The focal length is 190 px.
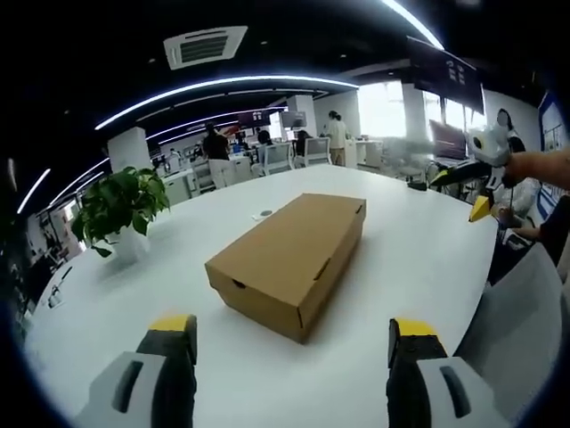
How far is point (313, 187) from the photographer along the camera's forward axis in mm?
800

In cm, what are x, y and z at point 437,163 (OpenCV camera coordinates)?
(78.3, -37.6, 74.9)

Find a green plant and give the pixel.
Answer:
(119, 202)

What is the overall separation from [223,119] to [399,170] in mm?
5564

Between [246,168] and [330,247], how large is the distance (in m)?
3.00

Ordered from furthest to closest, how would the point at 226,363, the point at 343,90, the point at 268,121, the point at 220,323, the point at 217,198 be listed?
the point at 343,90 > the point at 268,121 > the point at 217,198 > the point at 220,323 > the point at 226,363

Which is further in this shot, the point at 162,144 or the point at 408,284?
the point at 162,144

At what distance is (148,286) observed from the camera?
336 millimetres

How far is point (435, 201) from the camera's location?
22.12 inches

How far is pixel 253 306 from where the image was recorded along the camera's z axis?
0.22 meters

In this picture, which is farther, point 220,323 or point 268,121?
point 268,121

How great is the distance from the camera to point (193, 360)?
6.8 centimetres

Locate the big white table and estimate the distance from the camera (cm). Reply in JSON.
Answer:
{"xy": [418, 259], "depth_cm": 31.9}

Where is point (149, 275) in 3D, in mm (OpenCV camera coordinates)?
(-377, 112, 372)

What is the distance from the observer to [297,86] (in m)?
4.21

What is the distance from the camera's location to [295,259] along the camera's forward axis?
0.23 m

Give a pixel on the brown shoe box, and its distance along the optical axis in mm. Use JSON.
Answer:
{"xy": [289, 260], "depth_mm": 231}

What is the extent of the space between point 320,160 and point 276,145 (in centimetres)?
84.3

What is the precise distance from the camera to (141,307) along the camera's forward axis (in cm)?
27.8

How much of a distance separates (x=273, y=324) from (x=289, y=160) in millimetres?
2824
